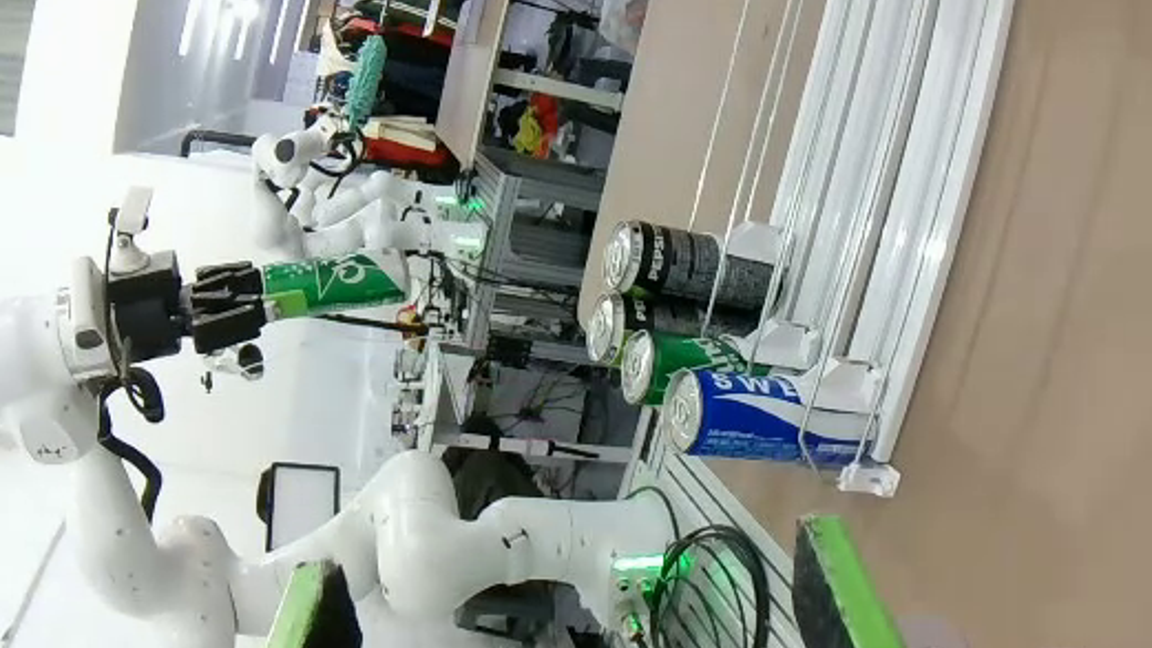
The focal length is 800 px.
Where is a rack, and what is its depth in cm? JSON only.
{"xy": [889, 18], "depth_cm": 54.6}
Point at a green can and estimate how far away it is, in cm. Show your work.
Location: (655, 357)
Edge pixels: (622, 369), (766, 369)
Size in pixels = 766 - 622 = 144 px
True size ~ 10.3 cm
Depth = focal length * true size / size in pixels = 800 * 10.3 / 144 = 57.2 cm
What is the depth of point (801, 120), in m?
0.643
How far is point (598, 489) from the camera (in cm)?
338.4
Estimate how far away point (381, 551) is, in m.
0.924
